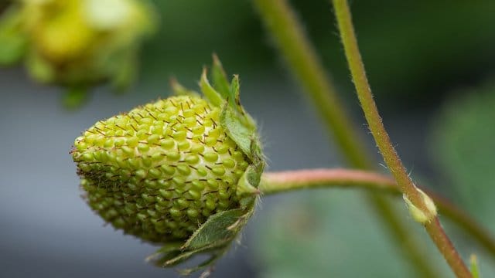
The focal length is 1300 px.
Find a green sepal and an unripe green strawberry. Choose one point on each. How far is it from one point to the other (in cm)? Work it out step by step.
Green sepal: pixel (233, 114), depth ≈ 13.6 cm
Unripe green strawberry: pixel (175, 170), depth ≈ 13.3 cm
Gap across the image ≈ 0.8 cm
Depth gap = 13.6 − 13.3 = 0.3 cm
Distance = √(gap across the image² + depth gap²) = √(0.8² + 0.3²) = 0.9 cm
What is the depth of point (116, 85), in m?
0.18
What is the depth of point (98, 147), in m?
0.13
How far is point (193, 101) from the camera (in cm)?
13.8
